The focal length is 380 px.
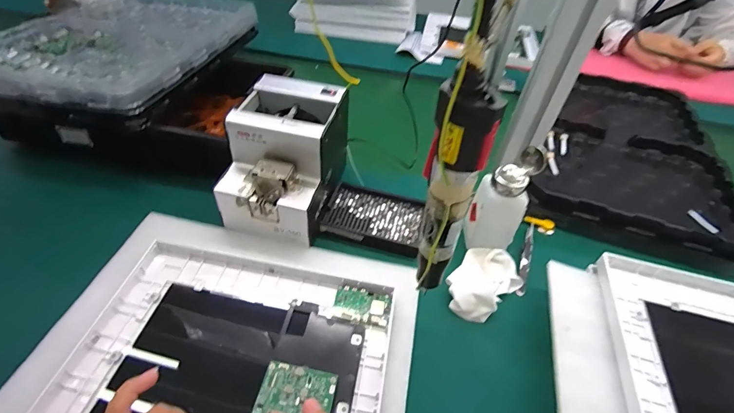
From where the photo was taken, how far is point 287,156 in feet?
1.57

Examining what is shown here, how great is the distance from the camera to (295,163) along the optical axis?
48.1 centimetres

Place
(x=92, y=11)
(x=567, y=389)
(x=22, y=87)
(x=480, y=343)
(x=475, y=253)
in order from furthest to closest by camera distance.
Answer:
(x=92, y=11), (x=22, y=87), (x=475, y=253), (x=480, y=343), (x=567, y=389)

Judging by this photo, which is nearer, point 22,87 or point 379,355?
point 379,355

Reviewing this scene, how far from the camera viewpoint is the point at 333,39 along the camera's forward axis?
1.12m

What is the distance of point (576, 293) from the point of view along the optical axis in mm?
439

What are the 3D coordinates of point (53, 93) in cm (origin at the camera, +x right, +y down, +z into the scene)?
(-47.6, -17.1, 55.3)

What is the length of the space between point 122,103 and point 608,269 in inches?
26.63

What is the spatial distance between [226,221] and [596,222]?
1.700 ft

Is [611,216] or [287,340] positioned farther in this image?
[611,216]

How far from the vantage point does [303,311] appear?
0.42 meters

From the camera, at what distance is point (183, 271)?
463mm

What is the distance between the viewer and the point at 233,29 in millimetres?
767

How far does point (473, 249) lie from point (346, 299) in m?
0.19

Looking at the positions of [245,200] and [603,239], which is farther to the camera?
[603,239]

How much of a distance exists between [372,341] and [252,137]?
0.927 ft

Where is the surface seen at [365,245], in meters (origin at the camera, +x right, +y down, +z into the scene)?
(-0.002, 0.054, 0.511)

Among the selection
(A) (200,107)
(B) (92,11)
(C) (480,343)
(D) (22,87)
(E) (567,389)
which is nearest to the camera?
(E) (567,389)

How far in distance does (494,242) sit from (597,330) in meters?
0.15

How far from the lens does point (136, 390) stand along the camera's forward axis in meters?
0.30

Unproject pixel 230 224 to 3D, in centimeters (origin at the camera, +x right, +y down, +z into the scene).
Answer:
(-19.0, 2.6, 51.3)

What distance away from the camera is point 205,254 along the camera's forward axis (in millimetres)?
474

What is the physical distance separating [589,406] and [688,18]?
1.33 metres
